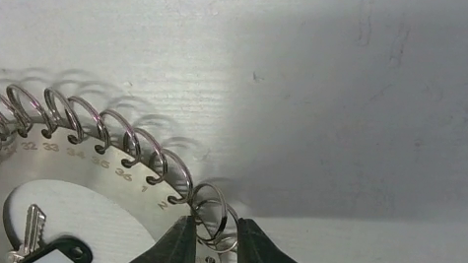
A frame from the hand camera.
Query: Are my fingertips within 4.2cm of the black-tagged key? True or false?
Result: false
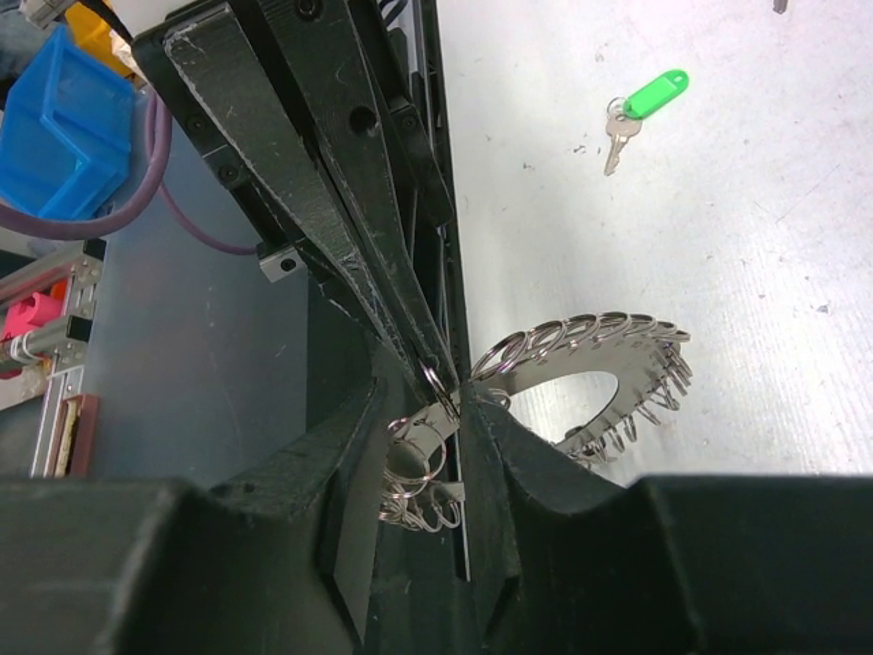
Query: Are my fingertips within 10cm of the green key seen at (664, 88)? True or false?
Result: false
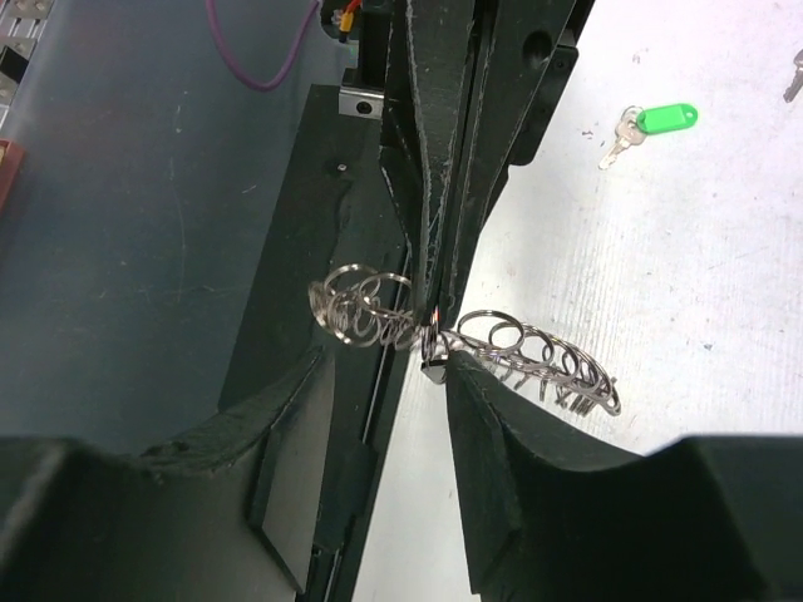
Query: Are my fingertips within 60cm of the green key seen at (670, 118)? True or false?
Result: true
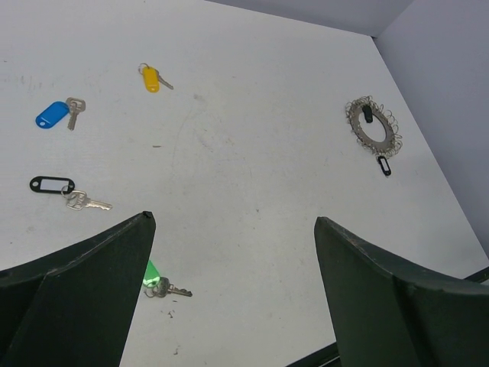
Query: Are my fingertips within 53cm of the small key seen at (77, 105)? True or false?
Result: true
